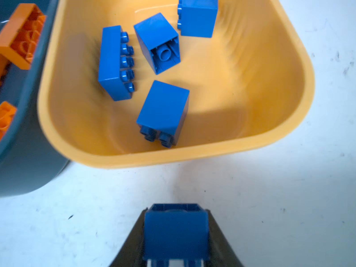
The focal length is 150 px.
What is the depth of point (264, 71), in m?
0.122
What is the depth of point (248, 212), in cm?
12.1
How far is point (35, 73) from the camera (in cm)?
9.4
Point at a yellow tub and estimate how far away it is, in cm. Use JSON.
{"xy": [206, 153], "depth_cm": 7.2}
